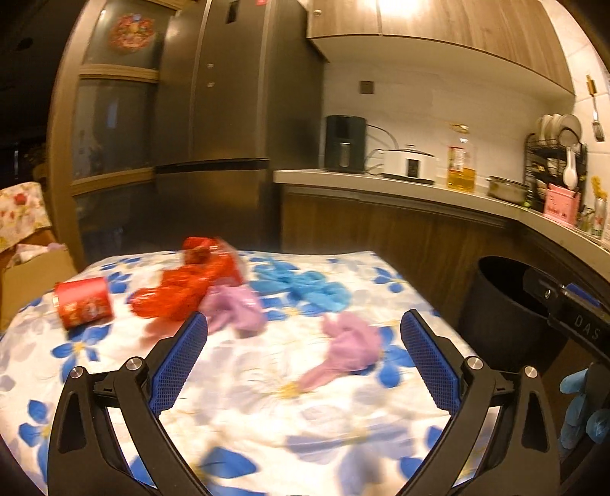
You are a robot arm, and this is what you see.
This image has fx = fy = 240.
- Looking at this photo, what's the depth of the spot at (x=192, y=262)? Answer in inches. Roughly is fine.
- The camera is 12 inches from the spot at (x=192, y=262).
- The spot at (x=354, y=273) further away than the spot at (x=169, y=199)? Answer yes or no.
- No.
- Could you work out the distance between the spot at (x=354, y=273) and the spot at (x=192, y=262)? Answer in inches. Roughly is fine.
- About 12 inches, straight-line.
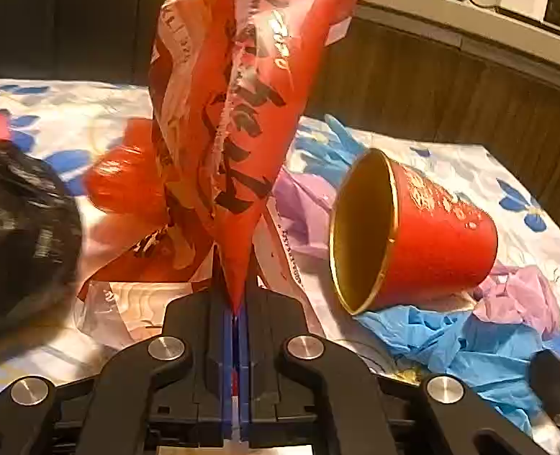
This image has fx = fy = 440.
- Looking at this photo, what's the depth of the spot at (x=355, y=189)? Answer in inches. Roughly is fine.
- The camera is 9 inches from the spot at (x=355, y=189).
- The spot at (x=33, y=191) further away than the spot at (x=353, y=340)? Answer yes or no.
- No.
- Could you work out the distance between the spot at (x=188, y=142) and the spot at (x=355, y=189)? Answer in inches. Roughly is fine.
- About 5 inches, straight-line.
